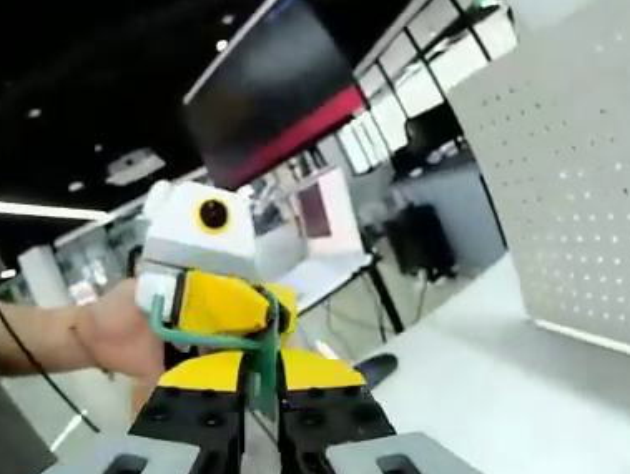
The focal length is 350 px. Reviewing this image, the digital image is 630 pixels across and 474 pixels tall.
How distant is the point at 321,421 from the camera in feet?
0.25

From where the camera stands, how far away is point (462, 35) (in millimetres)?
3338

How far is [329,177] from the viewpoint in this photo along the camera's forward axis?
0.90 m

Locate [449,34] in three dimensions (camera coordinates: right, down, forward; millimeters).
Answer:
(1714, -2317, 3497)

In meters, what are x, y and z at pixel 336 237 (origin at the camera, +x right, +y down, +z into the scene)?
(0.058, 0.001, 0.952)

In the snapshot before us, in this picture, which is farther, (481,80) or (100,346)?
(481,80)

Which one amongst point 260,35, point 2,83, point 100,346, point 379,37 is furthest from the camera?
point 379,37

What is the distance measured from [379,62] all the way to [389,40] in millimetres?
571

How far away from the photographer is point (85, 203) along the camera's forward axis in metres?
4.52

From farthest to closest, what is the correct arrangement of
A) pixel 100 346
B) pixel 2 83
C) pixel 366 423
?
pixel 2 83
pixel 100 346
pixel 366 423

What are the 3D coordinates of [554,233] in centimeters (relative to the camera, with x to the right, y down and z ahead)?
(29.7, 0.8, 36.3)

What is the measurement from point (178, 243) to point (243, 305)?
120 mm

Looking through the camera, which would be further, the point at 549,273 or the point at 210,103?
the point at 210,103

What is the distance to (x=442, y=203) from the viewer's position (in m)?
2.54

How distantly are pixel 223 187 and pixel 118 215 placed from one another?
4.72 meters

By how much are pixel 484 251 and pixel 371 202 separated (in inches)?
110.92

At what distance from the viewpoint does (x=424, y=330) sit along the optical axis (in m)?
0.64

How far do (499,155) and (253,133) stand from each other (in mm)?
645

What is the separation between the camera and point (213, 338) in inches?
5.13

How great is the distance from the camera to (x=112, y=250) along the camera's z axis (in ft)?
15.56

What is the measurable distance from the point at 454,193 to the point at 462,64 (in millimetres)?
2252

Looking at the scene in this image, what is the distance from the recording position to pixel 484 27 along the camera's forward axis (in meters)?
3.01

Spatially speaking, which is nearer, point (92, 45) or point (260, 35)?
point (260, 35)
